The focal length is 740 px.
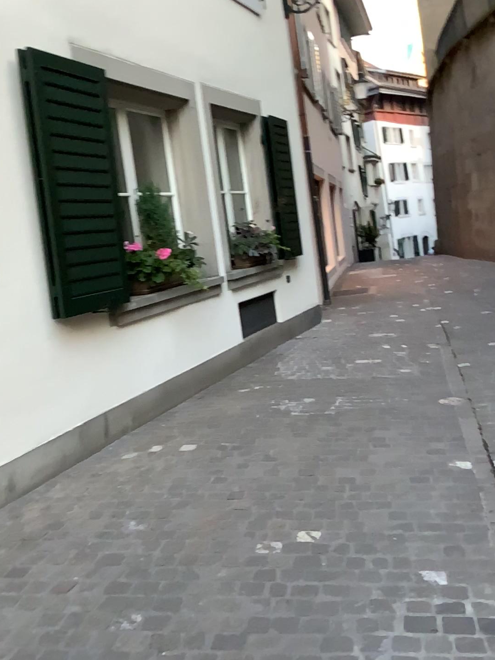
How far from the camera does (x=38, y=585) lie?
2886 mm

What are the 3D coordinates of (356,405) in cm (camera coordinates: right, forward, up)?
(73, 497, -51)

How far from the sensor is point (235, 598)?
2.68 m

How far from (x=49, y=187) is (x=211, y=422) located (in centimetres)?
182

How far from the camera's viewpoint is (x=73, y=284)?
14.6ft

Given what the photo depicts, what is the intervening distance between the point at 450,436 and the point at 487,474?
2.04 ft

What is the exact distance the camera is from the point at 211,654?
7.73 feet

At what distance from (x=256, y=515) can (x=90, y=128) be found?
2658 millimetres

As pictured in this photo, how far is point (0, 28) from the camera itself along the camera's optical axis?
400 cm

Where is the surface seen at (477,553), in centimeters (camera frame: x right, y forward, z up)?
(88, 285, -86)

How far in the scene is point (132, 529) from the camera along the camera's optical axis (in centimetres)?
332

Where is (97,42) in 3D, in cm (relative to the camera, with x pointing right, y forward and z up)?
(-102, 492, 195)

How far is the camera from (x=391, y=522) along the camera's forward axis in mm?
3187

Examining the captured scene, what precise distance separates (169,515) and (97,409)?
1457mm

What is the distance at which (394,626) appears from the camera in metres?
2.42

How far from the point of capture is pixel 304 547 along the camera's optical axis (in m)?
3.03
